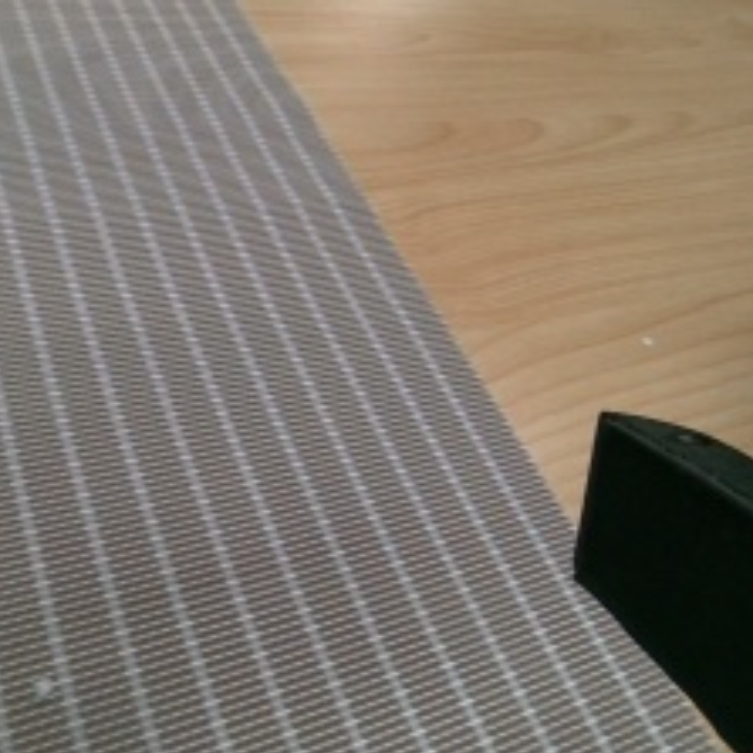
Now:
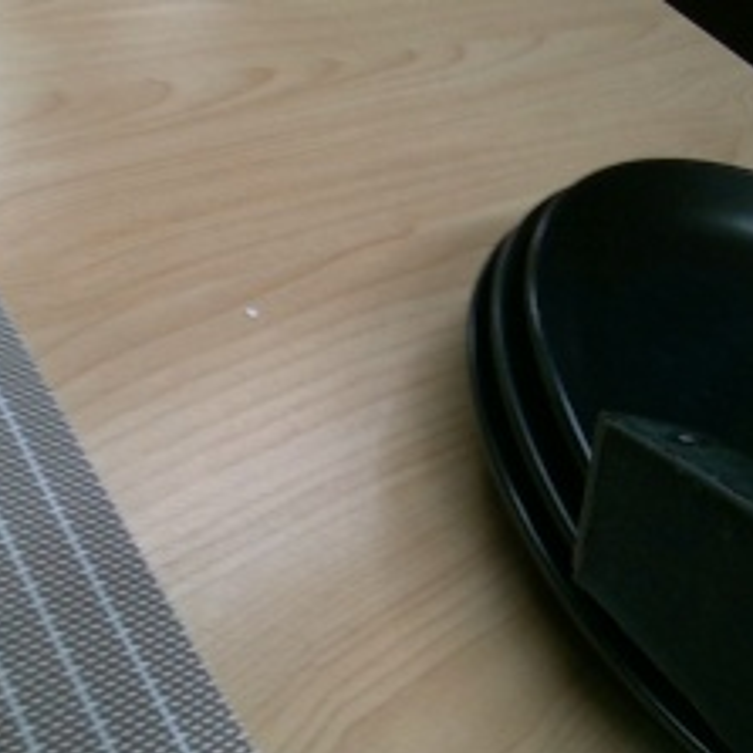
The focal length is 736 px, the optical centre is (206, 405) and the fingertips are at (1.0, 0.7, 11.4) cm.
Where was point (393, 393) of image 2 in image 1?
out of view
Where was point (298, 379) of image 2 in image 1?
[698, 409]
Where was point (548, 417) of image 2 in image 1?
out of view
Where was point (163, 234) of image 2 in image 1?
[557, 260]
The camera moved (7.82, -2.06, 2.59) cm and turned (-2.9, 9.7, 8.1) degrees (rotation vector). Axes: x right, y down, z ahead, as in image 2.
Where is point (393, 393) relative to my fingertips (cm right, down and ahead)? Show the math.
In image 1: out of view, so can't triangulate
Depth by eye ≈ 21.2 cm
Right of the camera = (x - centre x) × depth / focal length = (393 - 206) × 21.2 / 736 = 5.4 cm
Down from the camera = (y - centre y) × depth / focal length = (393 - 405) × 21.2 / 736 = -0.3 cm
From the fingertips = (right, down, depth) - fingertips = (5.4, -0.3, 21.2) - (1.0, 0.7, 11.4) = (4.4, -1.0, 9.8) cm
Between the fingers? no
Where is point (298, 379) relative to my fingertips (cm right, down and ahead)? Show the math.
In image 1: (698, 409)
Lens distortion: small
Without the rotation = (698, 409) rotated by (2.9, -9.7, -8.1) degrees = (530, 318)
Disparity in x = 530 - 298 = 232 px
Pixels from centre = 530 - 206 = 324 px
Depth = (focal length × move right - pixels from centre × move ahead) / disparity = (736 × 7.82 - 324 × 2.59) / 232 = (5755.52 - 839.16) / 232 = 4916.36 / 232 = 21.2 cm
Right of the camera = (x - centre x) × depth / focal length = (298 - 206) × 21.2 / 736 = 2.6 cm
Down from the camera = (y - centre y) × depth / focal length = (379 - 405) × 21.2 / 736 = -0.7 cm
From the fingertips = (right, down, depth) - fingertips = (2.6, -0.7, 21.2) - (1.0, 0.7, 11.4) = (1.6, -1.4, 9.8) cm
Between the fingers? no
